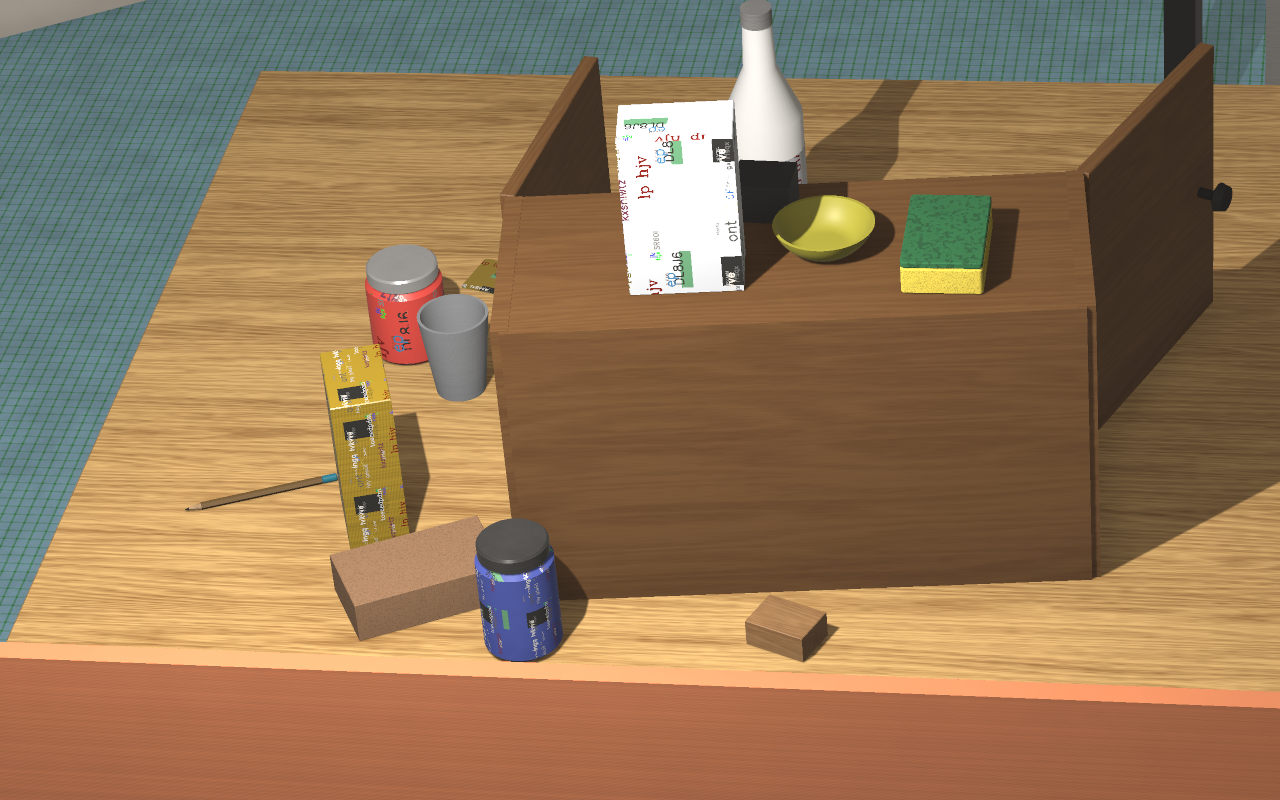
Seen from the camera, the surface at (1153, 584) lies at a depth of 3.61 m.
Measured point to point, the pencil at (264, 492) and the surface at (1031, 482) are 0.73 m apart.
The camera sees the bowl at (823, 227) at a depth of 3.58 m.
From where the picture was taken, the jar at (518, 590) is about 3.53 m away.
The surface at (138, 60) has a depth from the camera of 6.26 m.
